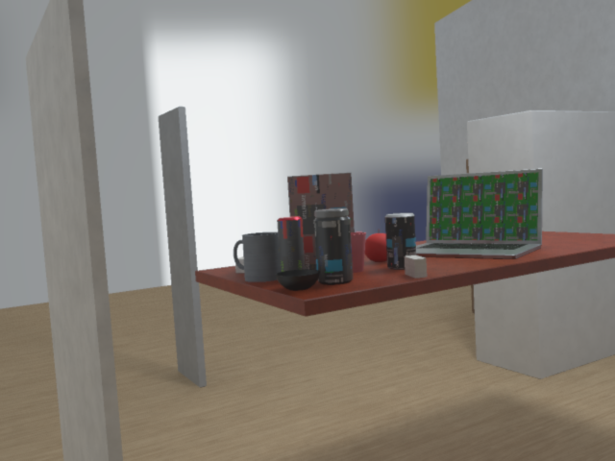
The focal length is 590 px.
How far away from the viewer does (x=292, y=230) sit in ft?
4.00

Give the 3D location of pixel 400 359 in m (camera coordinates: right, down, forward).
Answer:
(0.456, 0.636, 2.895)

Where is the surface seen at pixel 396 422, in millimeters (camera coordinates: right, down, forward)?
(325, 700, 2148)

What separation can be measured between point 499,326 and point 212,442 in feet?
4.51

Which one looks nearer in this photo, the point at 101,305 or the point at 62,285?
the point at 101,305

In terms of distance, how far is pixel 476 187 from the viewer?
1.63 metres

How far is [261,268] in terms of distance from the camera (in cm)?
125.1

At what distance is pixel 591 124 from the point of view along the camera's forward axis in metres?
2.61

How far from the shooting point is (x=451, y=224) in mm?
1670

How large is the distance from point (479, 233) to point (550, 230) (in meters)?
1.04

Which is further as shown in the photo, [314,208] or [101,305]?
[314,208]

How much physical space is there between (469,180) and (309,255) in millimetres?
561

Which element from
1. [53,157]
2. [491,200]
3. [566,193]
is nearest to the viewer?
[53,157]

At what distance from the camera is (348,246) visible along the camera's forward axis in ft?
3.81

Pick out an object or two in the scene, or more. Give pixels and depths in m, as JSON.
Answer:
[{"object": "laptop", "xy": [483, 215], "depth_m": 1.615}, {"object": "bowl", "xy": [298, 280], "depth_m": 1.097}, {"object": "can", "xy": [290, 243], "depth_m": 1.221}]

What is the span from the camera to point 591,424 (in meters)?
2.02

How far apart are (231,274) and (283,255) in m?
0.22

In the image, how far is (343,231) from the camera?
45.35 inches
